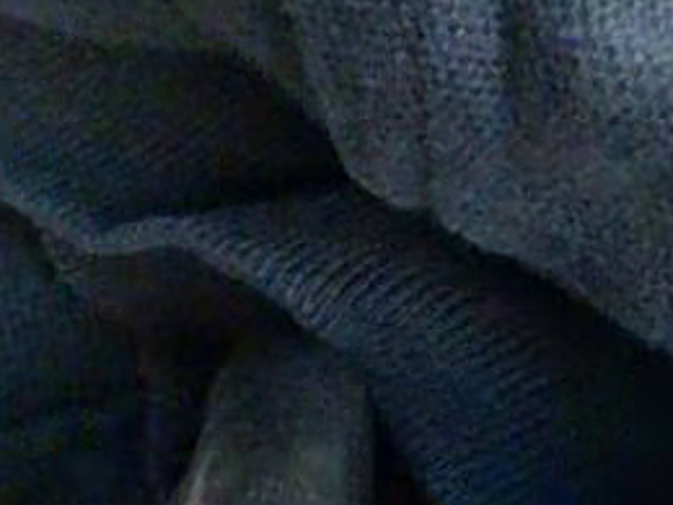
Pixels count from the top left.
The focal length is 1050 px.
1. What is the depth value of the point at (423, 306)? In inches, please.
Approximately 3.1 in.
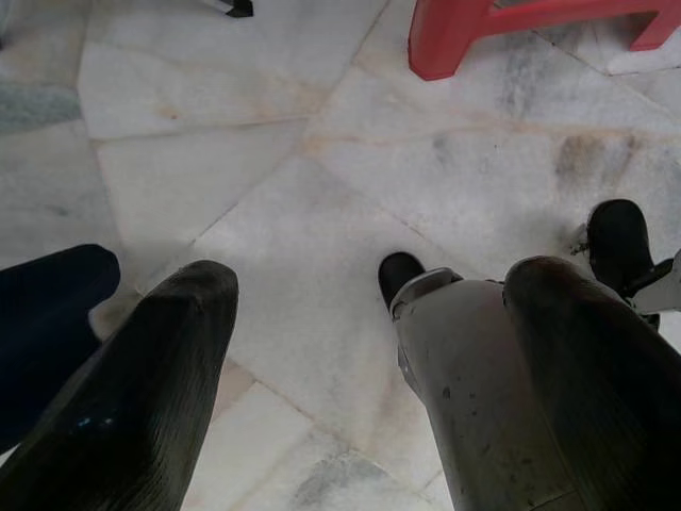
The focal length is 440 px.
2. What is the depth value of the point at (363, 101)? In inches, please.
Approximately 24.0 in.
